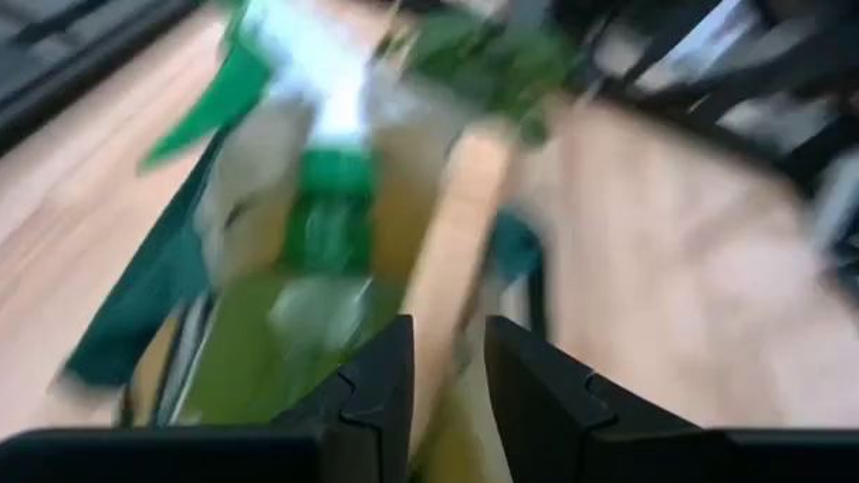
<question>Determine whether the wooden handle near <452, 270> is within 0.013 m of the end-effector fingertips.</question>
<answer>no</answer>
